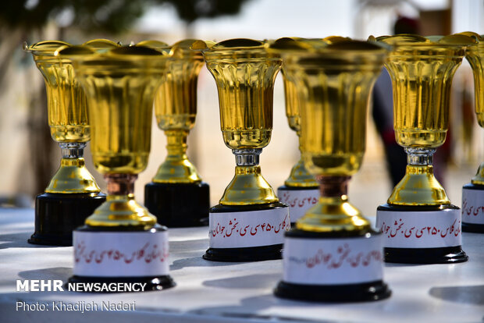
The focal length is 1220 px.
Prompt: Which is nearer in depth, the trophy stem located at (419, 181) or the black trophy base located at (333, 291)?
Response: The black trophy base

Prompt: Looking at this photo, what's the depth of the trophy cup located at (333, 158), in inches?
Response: 51.4 inches

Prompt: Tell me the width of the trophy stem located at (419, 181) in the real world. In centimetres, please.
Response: 7.4 centimetres

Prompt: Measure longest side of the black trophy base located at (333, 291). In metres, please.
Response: 0.125 metres

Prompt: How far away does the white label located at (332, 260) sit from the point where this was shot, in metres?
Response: 1.295 metres

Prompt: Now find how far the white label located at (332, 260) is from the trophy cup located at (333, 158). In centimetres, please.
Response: 10.9 centimetres

